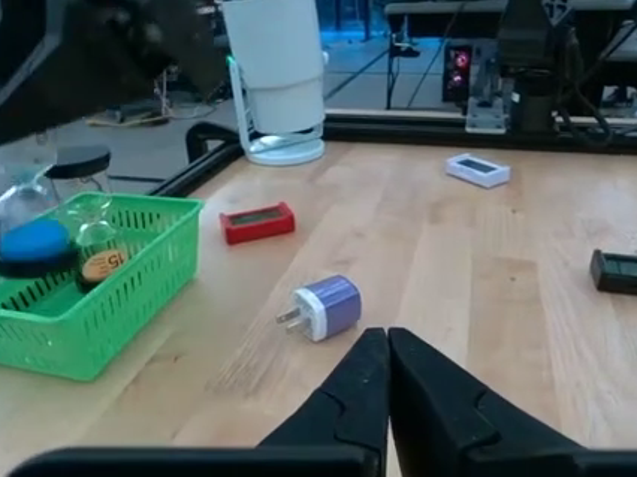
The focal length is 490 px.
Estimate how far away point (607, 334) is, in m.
0.30
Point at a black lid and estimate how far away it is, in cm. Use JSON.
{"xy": [82, 159], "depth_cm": 32.0}
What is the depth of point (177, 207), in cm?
35.9
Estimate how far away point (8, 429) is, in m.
0.25
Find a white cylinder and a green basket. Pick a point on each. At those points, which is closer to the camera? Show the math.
White cylinder: at (271, 23), depth ≈ 51.2 cm
Green basket: at (26, 323), depth ≈ 24.4 cm
Depths: 24.4 < 51.2
Answer: green basket
